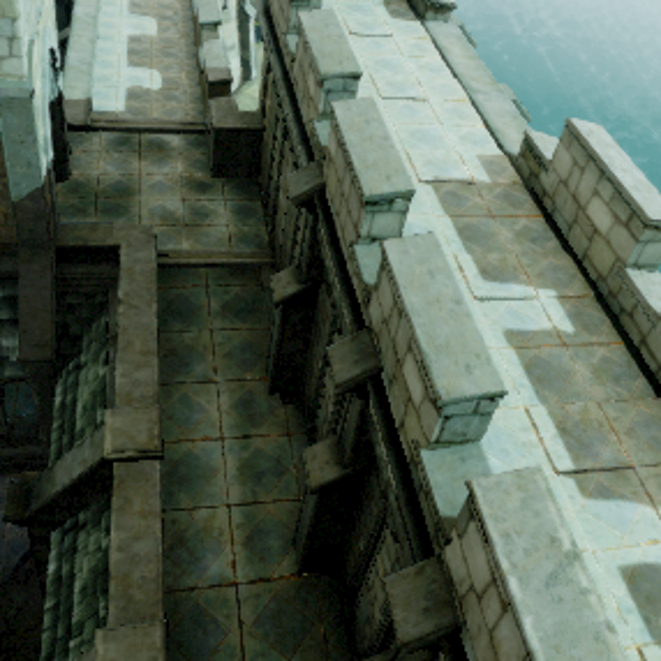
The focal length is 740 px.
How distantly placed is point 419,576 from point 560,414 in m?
2.71

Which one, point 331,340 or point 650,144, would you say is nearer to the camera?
point 331,340

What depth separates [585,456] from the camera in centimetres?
810

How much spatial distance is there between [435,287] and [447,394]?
134 centimetres

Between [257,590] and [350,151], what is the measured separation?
668 centimetres

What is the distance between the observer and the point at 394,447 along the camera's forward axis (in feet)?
25.5

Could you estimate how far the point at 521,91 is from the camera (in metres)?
75.6

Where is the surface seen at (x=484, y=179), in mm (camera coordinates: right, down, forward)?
(2440, -2455, 11622)

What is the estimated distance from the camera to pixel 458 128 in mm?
12708

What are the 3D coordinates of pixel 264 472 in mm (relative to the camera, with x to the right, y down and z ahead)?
(-1133, 2359, 12885)

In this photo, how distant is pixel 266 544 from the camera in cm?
1201

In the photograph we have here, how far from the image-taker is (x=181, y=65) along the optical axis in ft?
74.3

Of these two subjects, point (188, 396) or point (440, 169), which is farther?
point (188, 396)

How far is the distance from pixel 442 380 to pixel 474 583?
1.70 m

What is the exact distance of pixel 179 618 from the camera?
36.2ft

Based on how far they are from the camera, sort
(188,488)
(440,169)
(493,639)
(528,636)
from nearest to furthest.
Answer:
1. (528,636)
2. (493,639)
3. (440,169)
4. (188,488)

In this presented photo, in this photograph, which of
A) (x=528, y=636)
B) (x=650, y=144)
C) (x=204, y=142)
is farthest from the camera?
(x=650, y=144)

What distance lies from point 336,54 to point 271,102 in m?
5.69

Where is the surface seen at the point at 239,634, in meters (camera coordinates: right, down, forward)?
(-1.32, 4.28, 11.01)

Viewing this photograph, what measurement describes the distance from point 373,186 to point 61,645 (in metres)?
8.48

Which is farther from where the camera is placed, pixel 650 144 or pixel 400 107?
pixel 650 144

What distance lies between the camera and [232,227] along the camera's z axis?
56.2 ft

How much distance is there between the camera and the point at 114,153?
1846cm
